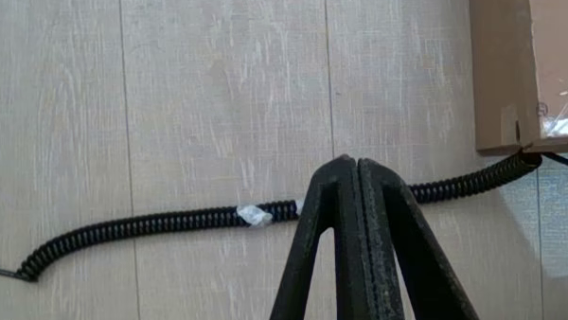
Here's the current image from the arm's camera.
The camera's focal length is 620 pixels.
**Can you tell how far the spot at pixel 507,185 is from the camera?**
63 cm

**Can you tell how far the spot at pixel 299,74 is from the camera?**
64 cm

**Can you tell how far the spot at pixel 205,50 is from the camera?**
64 cm

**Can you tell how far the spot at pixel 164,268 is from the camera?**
63 cm

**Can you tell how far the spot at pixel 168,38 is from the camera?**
64 cm

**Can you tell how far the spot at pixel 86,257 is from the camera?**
63 cm

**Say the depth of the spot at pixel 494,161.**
63 cm

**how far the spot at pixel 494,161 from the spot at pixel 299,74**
22 cm

